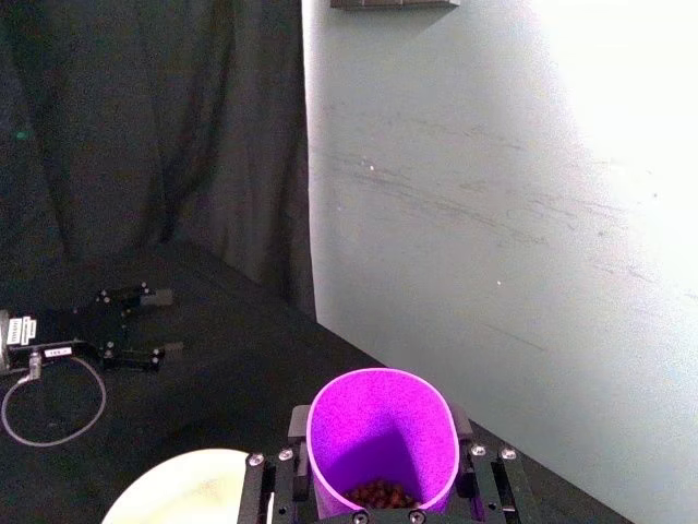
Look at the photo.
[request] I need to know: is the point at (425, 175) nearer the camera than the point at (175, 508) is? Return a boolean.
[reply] False
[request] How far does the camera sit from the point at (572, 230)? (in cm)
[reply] Roughly 64.8 cm
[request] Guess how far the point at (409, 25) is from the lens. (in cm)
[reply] Roughly 74.6 cm
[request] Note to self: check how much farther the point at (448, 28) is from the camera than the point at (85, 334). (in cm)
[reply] Roughly 28.0 cm
